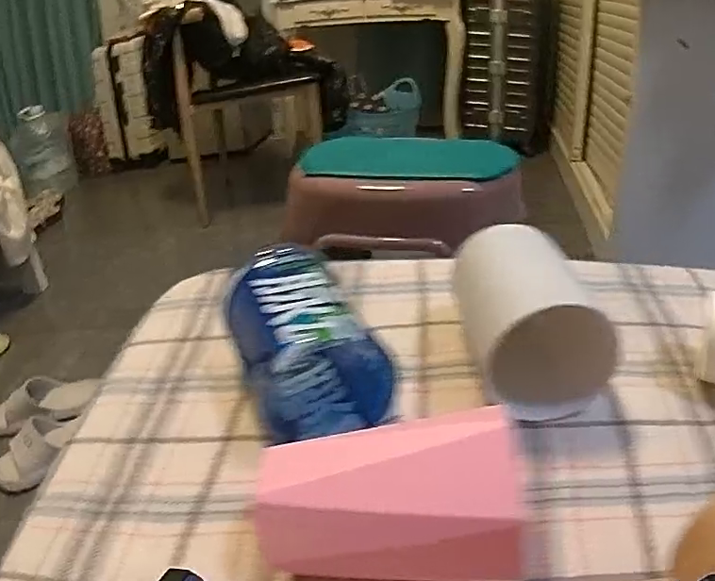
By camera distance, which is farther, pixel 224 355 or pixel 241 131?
pixel 241 131

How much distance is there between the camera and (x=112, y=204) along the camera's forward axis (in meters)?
2.282

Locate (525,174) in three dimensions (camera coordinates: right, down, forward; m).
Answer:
(0.625, -0.463, 2.139)

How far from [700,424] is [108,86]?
2.794 meters

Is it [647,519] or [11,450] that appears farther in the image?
[11,450]

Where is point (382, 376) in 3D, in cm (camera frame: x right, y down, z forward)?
(1.1, 3.8, 25.7)

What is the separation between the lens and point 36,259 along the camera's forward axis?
63.15 inches

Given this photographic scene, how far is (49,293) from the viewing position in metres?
1.644

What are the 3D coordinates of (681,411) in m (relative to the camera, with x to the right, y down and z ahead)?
(0.174, 0.060, 0.272)

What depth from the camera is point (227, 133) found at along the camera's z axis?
239.3 centimetres

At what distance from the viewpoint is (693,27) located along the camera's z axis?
951 mm

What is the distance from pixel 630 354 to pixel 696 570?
0.188 metres

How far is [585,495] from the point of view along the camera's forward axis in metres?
0.233

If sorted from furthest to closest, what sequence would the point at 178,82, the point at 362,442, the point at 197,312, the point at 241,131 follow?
the point at 241,131 → the point at 178,82 → the point at 197,312 → the point at 362,442

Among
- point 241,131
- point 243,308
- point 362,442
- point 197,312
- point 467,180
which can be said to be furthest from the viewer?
point 241,131

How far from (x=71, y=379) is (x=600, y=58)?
1.738m

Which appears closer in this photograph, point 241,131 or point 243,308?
point 243,308

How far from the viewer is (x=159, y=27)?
1586 mm

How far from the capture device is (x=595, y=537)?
8.38 inches

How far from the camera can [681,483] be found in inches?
9.08

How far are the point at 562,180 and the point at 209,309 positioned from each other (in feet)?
6.301

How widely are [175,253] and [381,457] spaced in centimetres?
167.7

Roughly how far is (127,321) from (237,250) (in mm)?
417
